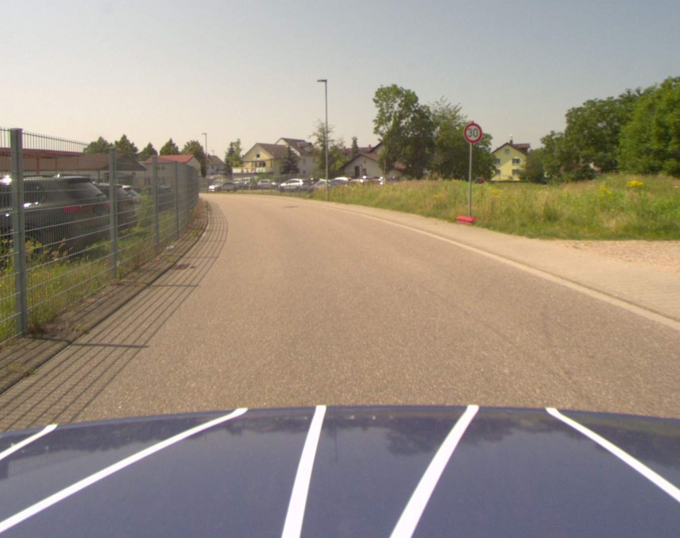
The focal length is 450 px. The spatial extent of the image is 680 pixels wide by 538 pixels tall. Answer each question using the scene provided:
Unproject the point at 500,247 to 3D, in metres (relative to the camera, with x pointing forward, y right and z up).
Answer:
(9.87, 3.39, 0.50)

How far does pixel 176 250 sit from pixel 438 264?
6.22 meters

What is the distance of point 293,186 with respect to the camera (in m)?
37.4

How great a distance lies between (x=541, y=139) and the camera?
6049 cm

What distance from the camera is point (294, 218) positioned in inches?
718

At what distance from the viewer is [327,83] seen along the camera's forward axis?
26555 mm

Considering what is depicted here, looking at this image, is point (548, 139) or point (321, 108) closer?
point (321, 108)

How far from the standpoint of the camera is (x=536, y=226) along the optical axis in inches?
451

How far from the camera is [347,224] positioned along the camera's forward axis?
15.7 meters

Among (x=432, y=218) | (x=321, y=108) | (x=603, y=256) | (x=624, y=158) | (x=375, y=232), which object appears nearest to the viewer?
(x=603, y=256)

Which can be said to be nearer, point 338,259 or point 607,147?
point 338,259

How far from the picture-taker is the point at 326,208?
23.4 metres

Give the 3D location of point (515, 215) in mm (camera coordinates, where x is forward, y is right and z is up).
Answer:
(12578, 4795, 1509)

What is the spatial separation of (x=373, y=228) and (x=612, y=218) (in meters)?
6.34

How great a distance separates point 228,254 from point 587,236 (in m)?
7.99

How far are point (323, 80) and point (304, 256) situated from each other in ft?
63.8

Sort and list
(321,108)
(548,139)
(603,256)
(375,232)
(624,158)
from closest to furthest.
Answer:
(603,256)
(375,232)
(321,108)
(624,158)
(548,139)

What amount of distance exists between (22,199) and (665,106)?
54.3 metres

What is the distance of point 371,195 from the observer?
22.7 meters

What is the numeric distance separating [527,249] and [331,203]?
58.7 ft

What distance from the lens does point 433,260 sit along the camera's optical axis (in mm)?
8908

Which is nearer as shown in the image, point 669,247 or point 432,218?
point 669,247

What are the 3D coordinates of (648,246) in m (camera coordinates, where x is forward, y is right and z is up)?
(9.07, 5.95, 0.49)
